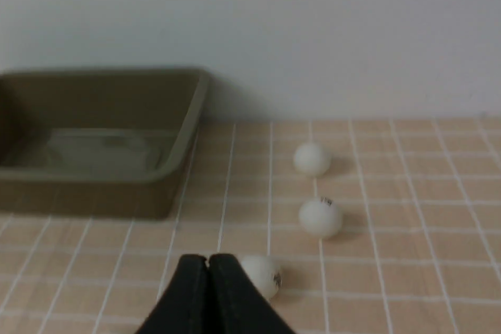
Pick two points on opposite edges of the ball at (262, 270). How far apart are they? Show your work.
True size ≈ 3.5 cm
Endpoints: (253, 255), (277, 292)
Size in pixels = √((277 − 253)² + (292 − 255)²) = 44 px
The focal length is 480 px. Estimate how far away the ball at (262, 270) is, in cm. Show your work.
Distance = focal length × true size / size in pixels = 480 × 3.5 / 44 = 38.2 cm
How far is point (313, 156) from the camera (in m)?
0.506
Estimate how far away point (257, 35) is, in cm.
55.9
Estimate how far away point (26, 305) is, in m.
0.435
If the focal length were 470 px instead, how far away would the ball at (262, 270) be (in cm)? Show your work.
Distance = focal length × true size / size in pixels = 470 × 3.5 / 44 = 37.4 cm
